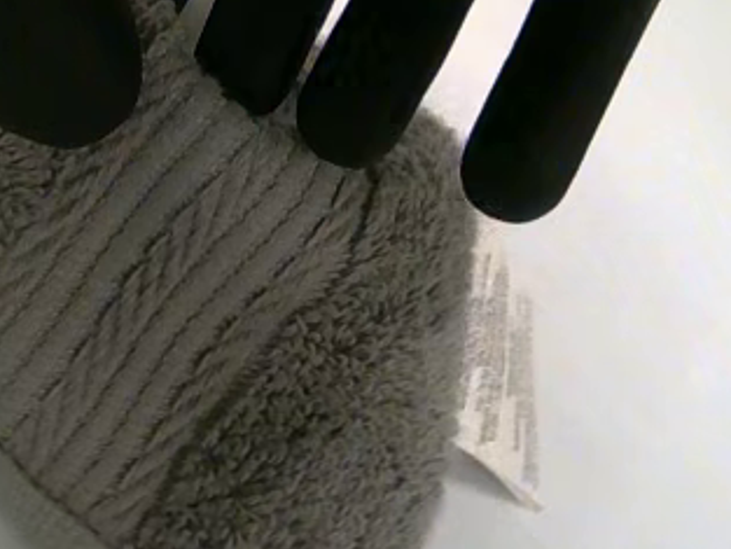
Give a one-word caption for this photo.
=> Towel
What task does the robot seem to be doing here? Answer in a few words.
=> Reaching for or handling fabric
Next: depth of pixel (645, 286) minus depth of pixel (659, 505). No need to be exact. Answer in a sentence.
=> Depth difference is 43 millimeters.
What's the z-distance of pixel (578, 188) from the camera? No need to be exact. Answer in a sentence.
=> That's 258 millimeters.
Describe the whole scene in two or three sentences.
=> A grey, fuzzy piece of fabric with a ribbed, woven-looking band lies on a plain white surface. A pale tag with printed text sticks out from its right edge. Several dark, rounded gripper fingers reach in from the top of the view.
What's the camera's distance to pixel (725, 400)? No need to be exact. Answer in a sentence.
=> It's about 239 millimeters away.
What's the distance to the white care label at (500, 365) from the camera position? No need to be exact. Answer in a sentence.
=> Its depth is about 202 millimeters.
